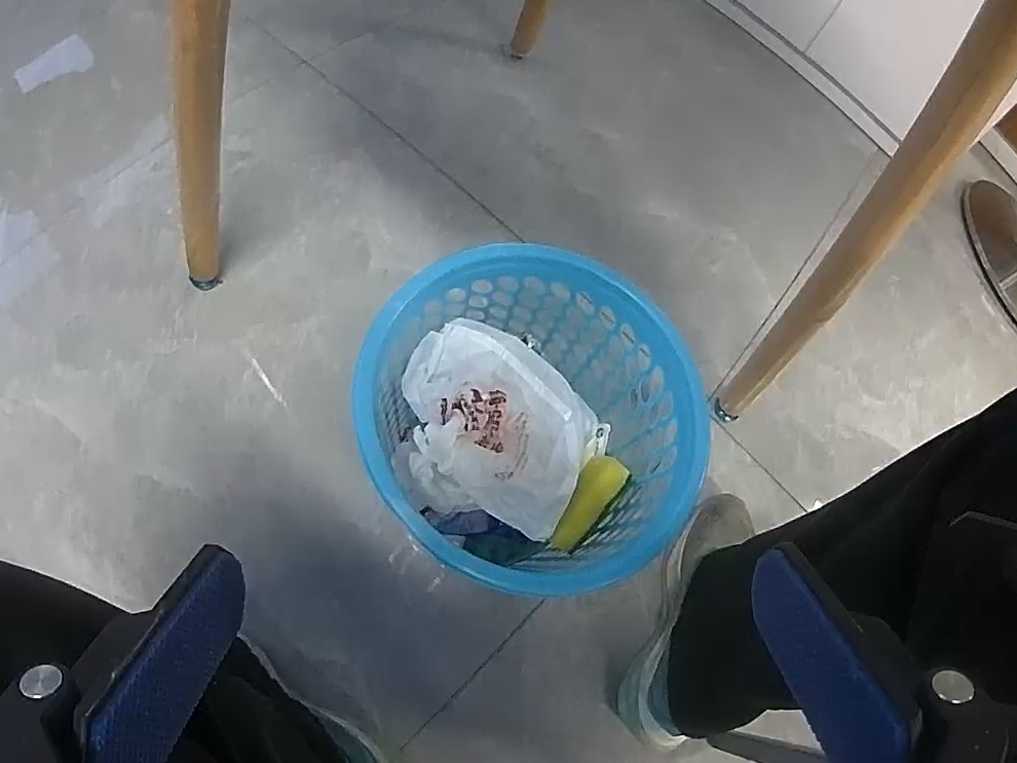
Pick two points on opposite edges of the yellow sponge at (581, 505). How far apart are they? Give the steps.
Physical size ≈ 9.5 cm
Edges: (551, 546), (616, 459)
Size in the image = √((616 − 551)² + (546 − 459)²) = 109 px
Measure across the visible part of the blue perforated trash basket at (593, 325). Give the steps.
Physical size ≈ 27.2 cm
Edges: (417, 274), (649, 562)
Size in the image = √((649 − 417)² + (562 − 274)²) = 370 px
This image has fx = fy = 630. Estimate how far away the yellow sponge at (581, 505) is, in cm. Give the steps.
Depth = focal length × physical size ÷ size in the image = 630 × 9.5 ÷ 109 = 54.9 cm
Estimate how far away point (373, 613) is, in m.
0.603
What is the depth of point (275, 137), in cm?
80.1
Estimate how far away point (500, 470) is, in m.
0.488
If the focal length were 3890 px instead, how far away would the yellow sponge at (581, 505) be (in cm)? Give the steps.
Depth = focal length × physical size ÷ size in the image = 3890 × 9.5 ÷ 109 = 339.0 cm
